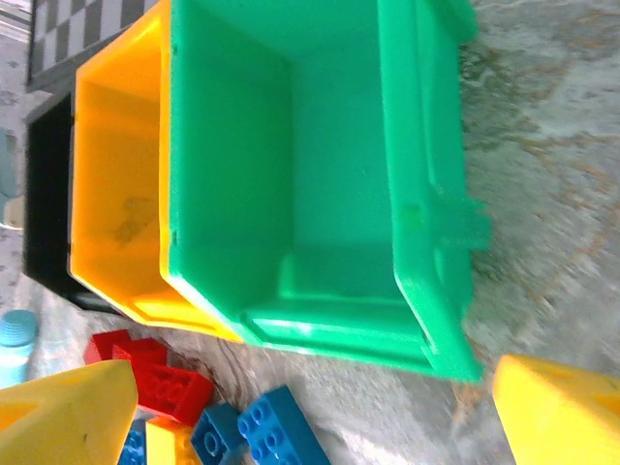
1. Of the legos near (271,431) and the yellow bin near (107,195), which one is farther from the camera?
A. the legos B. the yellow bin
B
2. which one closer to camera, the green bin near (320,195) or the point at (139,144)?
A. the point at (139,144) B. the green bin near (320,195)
B
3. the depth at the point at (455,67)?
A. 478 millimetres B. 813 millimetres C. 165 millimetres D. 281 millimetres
C
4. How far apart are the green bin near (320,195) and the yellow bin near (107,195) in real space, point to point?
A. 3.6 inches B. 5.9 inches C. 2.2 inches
B
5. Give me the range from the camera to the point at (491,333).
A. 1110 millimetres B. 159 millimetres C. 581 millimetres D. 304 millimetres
B
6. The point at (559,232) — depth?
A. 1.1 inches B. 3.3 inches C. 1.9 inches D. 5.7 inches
D
